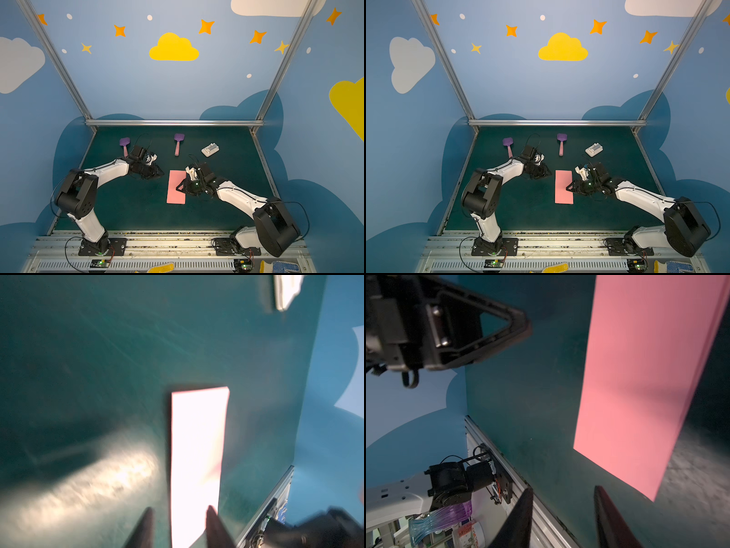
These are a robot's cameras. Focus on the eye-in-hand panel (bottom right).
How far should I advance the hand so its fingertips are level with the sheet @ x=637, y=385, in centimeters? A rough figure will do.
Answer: Close to 7 centimeters.
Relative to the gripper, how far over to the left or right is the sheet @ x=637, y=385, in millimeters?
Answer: About 73 millimeters to the right.
